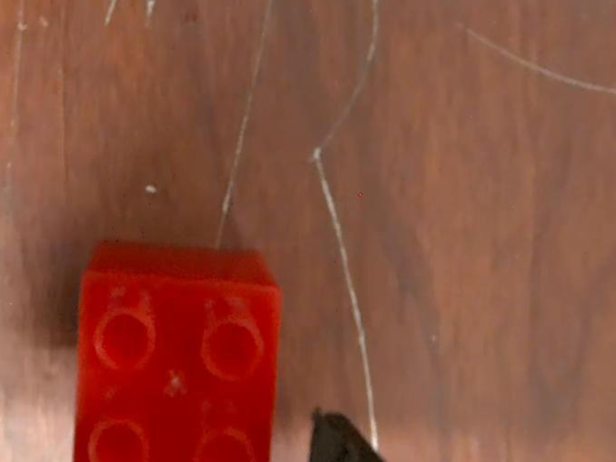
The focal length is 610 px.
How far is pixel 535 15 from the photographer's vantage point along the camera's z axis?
126 millimetres

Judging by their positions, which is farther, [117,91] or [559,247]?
[559,247]

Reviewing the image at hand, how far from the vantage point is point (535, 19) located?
0.413 ft

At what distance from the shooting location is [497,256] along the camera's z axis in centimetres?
13.5

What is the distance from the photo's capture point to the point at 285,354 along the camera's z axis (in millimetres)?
129

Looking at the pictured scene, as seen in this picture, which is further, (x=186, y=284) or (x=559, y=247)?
(x=559, y=247)

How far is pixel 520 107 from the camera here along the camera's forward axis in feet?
0.424

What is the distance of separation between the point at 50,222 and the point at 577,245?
10.1 centimetres

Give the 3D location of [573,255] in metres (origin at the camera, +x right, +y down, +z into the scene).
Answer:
(0.047, 0.002, 0.138)

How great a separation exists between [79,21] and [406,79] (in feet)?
0.205

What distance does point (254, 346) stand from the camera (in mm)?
103

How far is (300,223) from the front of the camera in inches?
4.88

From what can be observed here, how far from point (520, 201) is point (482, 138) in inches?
0.53

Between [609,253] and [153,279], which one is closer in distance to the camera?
[153,279]

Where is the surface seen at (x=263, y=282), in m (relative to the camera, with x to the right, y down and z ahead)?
(-0.008, 0.008, 0.106)

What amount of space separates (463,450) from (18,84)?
109 millimetres

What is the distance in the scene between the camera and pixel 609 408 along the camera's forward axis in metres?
0.147

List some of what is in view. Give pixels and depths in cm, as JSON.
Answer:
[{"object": "small red lego brick", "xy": [173, 393], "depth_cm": 10.2}]
